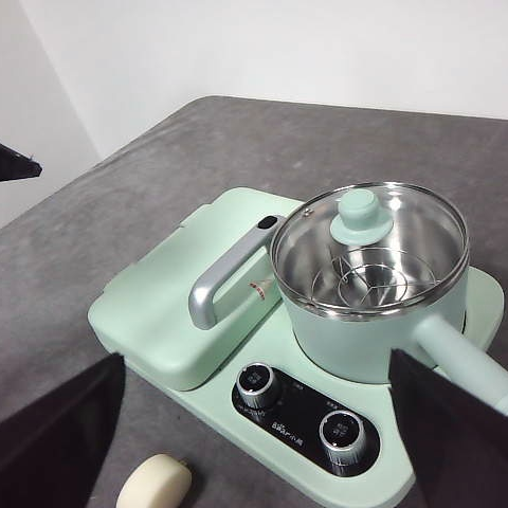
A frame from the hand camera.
Q: Vertical offset of the smooth cream-white block at column 159, row 484 w.r.t. gripper axis, tool frame. [meters]
A: 0.243 m down in the wrist view.
Q: Where does the smooth cream-white block at column 159, row 484 sit, left or right, with respect to the gripper?
A: Left.
Q: From where this photo was taken, how far away is the smooth cream-white block at column 159, row 484 (meters)?
A: About 0.388 m from the camera.
